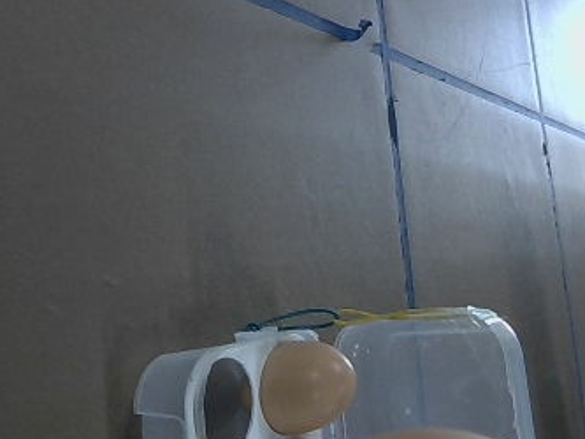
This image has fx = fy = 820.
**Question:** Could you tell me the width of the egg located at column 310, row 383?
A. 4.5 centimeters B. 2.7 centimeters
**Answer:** A

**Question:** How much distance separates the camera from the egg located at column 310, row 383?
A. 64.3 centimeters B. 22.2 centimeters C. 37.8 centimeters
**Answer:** C

